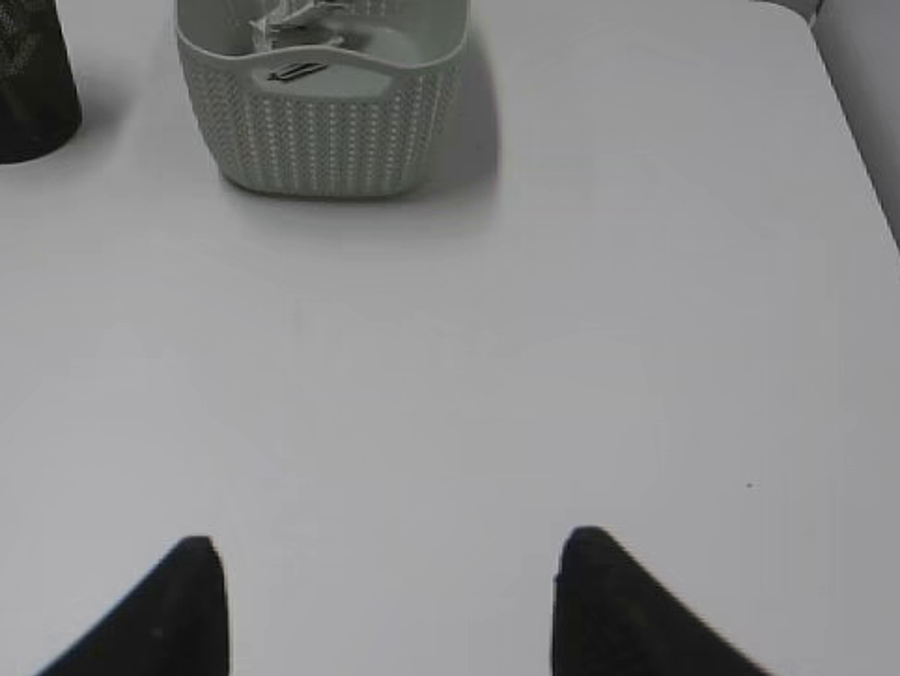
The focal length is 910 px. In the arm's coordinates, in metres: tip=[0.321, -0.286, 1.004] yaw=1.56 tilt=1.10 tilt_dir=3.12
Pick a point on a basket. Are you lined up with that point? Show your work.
Basket: at (340, 122)
Going straight down, the gripper lands: below the picture
Offset right in the picture ≈ -0.018 m
Offset up in the picture ≈ 0.337 m
Picture right, in the arm's axes = (cos(yaw), sin(yaw)) = (cos(1.56), sin(1.56)) = (0.011, 1.000)
Picture up, in the arm's axes = (-sin(yaw), cos(yaw)) = (-1.000, 0.011)
Move = offset right × picture right + offset up × picture up = -0.018 × (0.011, 1.000) + 0.337 × (-1.000, 0.011) = (-0.337, -0.014) m
New position = tip + move = (0.321, -0.286) + (-0.337, -0.014) = (-0.016, -0.300) m
Distance to move = √((-0.337)² + (-0.014)²) = 0.337 m
Lined up (within 0.02 m)? 0.337 ≥ 0.02, so no
